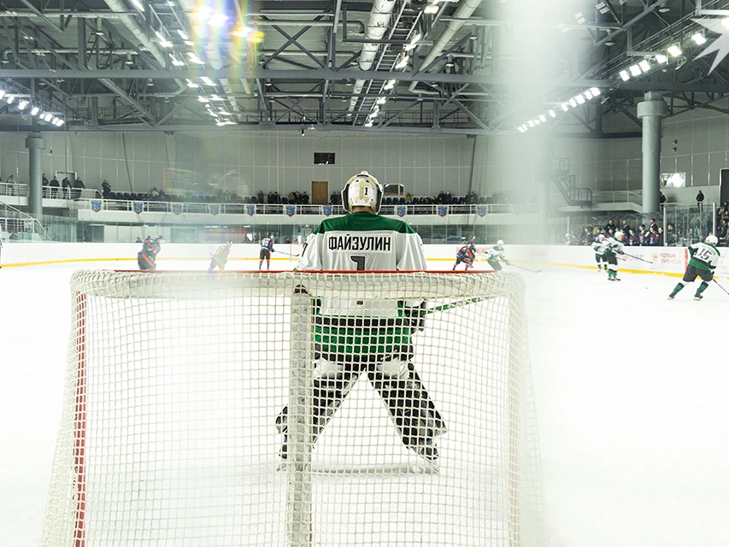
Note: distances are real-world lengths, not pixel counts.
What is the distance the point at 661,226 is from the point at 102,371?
17622 millimetres

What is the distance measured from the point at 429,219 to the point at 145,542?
92.5 feet

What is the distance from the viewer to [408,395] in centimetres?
254

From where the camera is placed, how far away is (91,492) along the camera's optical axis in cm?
236

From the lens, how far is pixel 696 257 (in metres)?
10.2

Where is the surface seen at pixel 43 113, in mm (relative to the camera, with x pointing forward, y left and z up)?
(23930, 11299, 5635)

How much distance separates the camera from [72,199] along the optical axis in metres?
28.9

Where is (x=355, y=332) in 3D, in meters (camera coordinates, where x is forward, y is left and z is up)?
(2.01, 0.03, -0.18)

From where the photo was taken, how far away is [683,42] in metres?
15.0

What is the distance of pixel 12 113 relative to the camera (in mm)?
27757

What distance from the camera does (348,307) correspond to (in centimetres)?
187

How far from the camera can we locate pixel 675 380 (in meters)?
4.78

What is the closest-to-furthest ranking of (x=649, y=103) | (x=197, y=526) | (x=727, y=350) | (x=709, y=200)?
1. (x=197, y=526)
2. (x=727, y=350)
3. (x=649, y=103)
4. (x=709, y=200)

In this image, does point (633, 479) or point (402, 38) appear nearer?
point (633, 479)

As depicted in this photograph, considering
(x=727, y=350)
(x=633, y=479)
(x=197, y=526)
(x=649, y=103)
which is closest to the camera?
(x=197, y=526)

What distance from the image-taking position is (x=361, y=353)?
2.05 meters

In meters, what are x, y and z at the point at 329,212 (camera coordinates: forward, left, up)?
(29.59, 1.52, 2.66)

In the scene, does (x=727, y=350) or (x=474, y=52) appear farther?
(x=474, y=52)

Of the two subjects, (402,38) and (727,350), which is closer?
(727,350)

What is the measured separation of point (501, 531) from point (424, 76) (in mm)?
16032

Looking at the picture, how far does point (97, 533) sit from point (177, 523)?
252 mm

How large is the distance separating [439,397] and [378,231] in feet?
6.10

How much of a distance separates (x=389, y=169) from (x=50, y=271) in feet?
59.7
